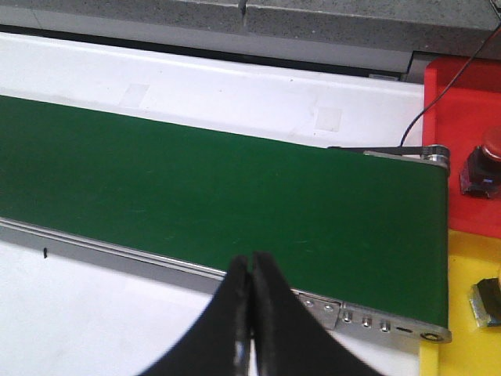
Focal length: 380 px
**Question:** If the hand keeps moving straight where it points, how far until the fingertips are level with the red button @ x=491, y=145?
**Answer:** Estimated 0.257 m.

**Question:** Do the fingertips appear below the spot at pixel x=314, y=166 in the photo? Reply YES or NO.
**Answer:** YES.

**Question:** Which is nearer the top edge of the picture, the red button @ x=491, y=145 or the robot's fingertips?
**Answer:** The red button @ x=491, y=145 is nearer the top of the picture than the robot's fingertips.

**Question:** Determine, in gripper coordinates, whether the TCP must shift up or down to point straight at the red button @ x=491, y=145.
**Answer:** It's down in the gripper's frame.

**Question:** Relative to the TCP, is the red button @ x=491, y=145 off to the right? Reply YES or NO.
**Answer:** YES

